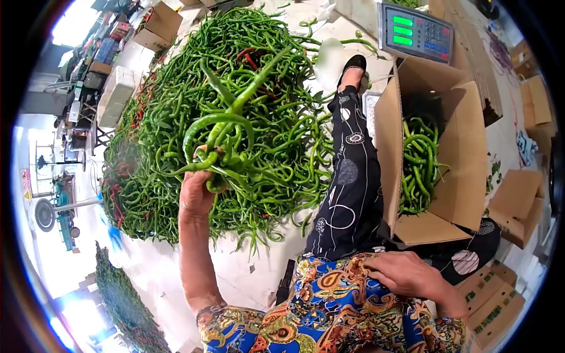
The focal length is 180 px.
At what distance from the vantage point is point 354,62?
554mm

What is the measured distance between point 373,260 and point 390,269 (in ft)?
0.15

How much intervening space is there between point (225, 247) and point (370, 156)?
79.8cm

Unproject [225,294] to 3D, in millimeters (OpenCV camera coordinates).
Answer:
(-370, 694, 867)

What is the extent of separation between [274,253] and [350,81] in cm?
76.4

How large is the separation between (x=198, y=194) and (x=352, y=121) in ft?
1.16

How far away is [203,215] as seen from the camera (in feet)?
1.03

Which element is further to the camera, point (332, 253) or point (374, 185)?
point (332, 253)

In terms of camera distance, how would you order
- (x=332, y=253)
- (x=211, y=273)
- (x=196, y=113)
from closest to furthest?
1. (x=211, y=273)
2. (x=332, y=253)
3. (x=196, y=113)

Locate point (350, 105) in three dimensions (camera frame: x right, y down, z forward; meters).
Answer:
(0.164, -0.192, 0.424)

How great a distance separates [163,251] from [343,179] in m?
1.23

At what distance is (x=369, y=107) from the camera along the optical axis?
0.54 metres

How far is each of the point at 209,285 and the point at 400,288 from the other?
1.187 feet

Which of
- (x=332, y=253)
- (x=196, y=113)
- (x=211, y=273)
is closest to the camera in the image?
(x=211, y=273)

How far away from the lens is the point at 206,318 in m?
0.22

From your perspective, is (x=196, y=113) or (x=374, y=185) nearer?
(x=374, y=185)

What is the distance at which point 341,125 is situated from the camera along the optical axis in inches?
15.33

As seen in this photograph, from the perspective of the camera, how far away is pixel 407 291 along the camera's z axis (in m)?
0.20

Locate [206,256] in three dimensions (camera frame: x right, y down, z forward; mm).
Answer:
(-168, 162, 320)

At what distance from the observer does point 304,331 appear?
198 millimetres

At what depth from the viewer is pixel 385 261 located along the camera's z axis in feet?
0.82

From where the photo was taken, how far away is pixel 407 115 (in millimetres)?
391
